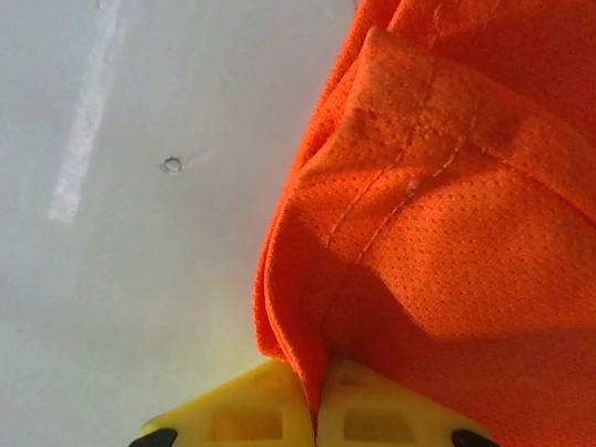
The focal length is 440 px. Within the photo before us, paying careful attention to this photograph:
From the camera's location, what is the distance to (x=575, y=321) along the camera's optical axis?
0.078 meters

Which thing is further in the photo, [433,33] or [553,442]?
[553,442]

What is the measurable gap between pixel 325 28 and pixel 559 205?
0.048 metres

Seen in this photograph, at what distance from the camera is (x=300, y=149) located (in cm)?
7.6

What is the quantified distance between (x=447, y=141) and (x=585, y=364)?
0.053 metres

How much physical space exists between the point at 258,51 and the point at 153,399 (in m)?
0.075

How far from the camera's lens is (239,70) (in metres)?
0.072

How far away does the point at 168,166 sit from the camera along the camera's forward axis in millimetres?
78

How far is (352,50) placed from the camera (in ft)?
0.229

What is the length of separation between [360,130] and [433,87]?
0.013 meters

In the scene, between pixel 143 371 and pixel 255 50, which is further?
pixel 143 371

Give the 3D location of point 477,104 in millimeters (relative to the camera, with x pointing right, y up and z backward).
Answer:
(28, 18, -67)

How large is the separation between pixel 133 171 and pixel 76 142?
0.035ft

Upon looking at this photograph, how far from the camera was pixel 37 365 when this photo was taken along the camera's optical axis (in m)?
0.092

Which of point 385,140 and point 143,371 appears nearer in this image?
point 385,140

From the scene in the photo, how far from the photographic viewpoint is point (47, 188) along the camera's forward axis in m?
0.079

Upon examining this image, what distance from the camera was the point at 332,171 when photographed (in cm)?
7.2

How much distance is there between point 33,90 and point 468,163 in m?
0.073

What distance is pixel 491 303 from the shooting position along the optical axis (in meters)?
0.078

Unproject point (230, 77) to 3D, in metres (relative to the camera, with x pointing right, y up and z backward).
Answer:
(-0.011, 0.024, -0.073)

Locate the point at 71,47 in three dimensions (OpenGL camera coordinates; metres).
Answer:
(-0.037, 0.028, -0.071)
